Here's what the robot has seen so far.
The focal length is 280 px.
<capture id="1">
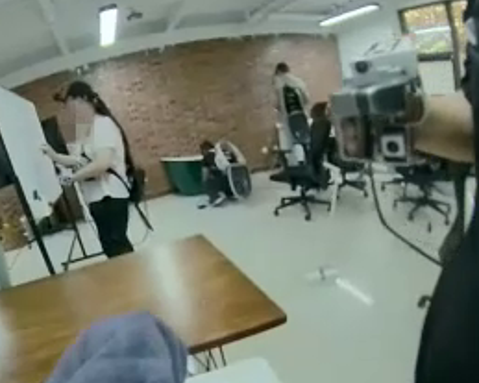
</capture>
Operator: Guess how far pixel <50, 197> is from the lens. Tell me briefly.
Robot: The camera sees pixel <50, 197> at a depth of 1.59 meters.
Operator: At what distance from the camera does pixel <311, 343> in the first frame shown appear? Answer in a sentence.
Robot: Pixel <311, 343> in the first frame shown lies at roughly 1.42 meters from the camera.
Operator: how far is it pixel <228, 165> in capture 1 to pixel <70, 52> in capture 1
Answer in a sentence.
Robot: distance from pixel <228, 165> in capture 1 to pixel <70, 52> in capture 1 is roughly 2.97 meters
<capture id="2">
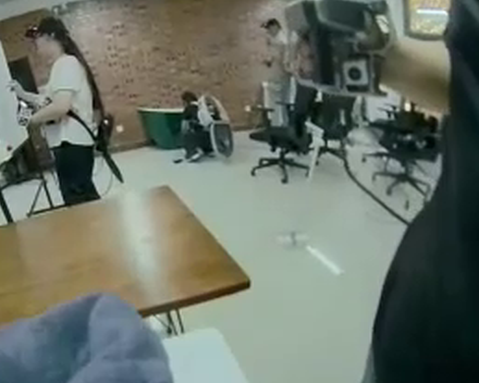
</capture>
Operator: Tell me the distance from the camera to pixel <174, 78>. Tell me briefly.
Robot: The picture puts pixel <174, 78> at a depth of 4.32 meters.
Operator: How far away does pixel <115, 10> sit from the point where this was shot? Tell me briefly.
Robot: The camera is separated from pixel <115, 10> by 3.69 meters.
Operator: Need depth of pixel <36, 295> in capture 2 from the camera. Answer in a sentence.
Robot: Relative to the camera, pixel <36, 295> in capture 2 sits at a depth of 0.46 meters.
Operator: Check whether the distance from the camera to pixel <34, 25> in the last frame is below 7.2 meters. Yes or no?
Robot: yes
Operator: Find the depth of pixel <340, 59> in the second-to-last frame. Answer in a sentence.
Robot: The estimated depth of pixel <340, 59> in the second-to-last frame from the camera is 5.75 meters.
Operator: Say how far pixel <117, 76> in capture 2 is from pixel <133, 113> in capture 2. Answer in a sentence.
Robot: The estimated distance from pixel <133, 113> in capture 2 to pixel <117, 76> in capture 2 is 0.60 meters.
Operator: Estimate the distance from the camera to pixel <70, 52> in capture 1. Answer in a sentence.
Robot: Seen from the camera, pixel <70, 52> in capture 1 lies at a depth of 3.78 meters.
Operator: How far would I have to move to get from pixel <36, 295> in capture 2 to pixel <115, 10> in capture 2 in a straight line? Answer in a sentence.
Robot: A string stretched from pixel <36, 295> in capture 2 to pixel <115, 10> in capture 2 would measure 4.52 meters.
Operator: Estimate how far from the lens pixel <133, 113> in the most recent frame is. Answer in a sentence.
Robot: The distance between the lens and pixel <133, 113> in the most recent frame is 4.11 meters.
